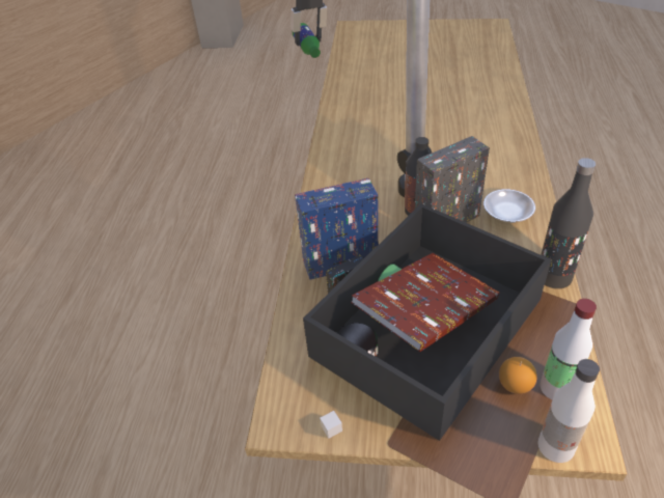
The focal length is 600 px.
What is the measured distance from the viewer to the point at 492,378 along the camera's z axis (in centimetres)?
113.2

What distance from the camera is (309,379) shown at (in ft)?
3.790

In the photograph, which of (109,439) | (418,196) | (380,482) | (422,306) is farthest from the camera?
(109,439)

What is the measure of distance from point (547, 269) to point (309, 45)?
93.3 cm

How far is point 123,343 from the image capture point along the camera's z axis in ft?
6.697

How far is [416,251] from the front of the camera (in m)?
1.381

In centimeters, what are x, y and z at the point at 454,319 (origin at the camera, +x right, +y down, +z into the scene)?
(22.7, 13.0, 111.5)

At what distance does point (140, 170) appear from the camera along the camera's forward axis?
2.760m

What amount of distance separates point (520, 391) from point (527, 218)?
0.484m

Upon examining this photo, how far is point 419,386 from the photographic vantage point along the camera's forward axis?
0.989m

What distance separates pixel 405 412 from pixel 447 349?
0.177m

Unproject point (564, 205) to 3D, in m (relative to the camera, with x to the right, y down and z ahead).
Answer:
(0.447, -0.083, 1.156)

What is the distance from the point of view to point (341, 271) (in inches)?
49.29

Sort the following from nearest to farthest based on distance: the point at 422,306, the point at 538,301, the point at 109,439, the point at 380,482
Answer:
the point at 422,306
the point at 538,301
the point at 380,482
the point at 109,439

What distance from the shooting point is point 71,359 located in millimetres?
2007

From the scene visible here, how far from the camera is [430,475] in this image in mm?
1651

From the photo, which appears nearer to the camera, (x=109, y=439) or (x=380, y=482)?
(x=380, y=482)

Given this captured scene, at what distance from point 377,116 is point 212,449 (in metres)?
1.093

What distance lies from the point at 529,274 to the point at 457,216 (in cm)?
25.0

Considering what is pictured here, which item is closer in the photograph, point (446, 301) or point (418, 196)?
point (446, 301)

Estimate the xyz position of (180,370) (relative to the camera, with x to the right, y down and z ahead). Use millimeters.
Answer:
(-491, 394, 1949)

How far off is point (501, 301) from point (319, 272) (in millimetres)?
395

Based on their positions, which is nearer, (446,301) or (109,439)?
(446,301)
